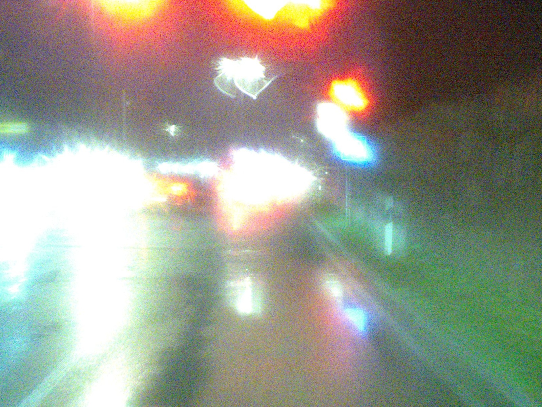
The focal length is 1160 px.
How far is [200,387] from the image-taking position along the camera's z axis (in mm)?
8144

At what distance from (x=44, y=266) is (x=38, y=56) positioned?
6843mm

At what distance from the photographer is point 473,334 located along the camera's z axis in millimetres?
10514

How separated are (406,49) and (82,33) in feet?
44.4

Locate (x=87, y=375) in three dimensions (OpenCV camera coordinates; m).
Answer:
(-1.38, 1.29, 8.71)

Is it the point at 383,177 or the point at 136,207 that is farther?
the point at 136,207

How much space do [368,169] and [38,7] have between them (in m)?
14.4

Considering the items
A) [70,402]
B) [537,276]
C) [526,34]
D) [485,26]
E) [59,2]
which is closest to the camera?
[70,402]

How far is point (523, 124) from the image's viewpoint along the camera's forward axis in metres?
13.3

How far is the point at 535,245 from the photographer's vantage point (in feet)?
39.9

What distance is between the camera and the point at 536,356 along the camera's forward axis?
29.6ft

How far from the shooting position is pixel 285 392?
8.21 m

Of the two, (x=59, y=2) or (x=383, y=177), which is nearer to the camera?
(x=383, y=177)

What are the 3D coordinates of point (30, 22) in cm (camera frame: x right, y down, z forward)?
(-784, -585, 3771)

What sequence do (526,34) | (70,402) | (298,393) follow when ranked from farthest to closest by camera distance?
(526,34) → (298,393) → (70,402)

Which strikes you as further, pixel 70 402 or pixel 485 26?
pixel 485 26

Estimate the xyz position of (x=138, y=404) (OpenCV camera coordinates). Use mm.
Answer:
(-891, 1345, 7814)

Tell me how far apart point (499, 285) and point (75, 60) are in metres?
27.0

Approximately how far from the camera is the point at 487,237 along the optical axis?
1473 cm

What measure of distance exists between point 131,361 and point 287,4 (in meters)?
19.8

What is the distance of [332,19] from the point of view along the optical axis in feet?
93.3

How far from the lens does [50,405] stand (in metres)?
7.58

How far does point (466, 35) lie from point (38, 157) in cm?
1450
